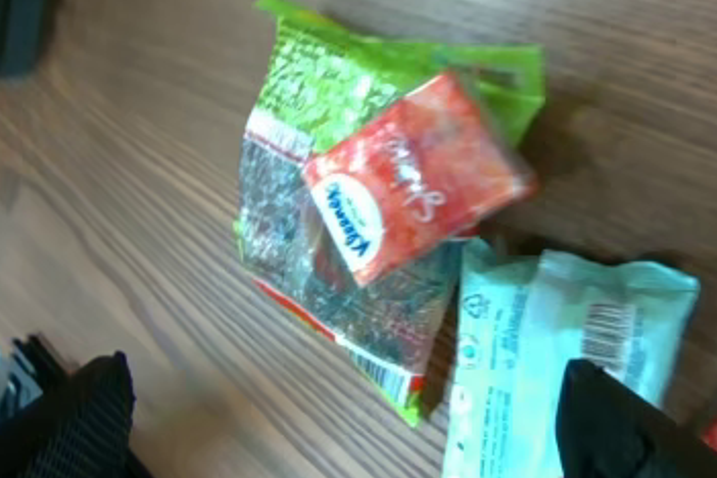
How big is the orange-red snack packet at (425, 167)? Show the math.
Real size: about 7.0 cm
Opposite edges: (326, 224), (490, 131)
Apparent size = sqrt((490 - 326)^2 + (224 - 131)^2) = 189 px
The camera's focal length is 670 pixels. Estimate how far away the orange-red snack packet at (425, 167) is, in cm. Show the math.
Distance from the camera = focal length * real size / apparent size = 670 * 7.0 / 189 = 24.8 cm
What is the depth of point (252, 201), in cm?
32.0
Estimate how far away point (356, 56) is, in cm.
28.9
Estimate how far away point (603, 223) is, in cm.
24.6
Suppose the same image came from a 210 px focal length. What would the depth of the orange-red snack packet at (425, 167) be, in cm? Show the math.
Distance from the camera = focal length * real size / apparent size = 210 * 7.0 / 189 = 7.8 cm
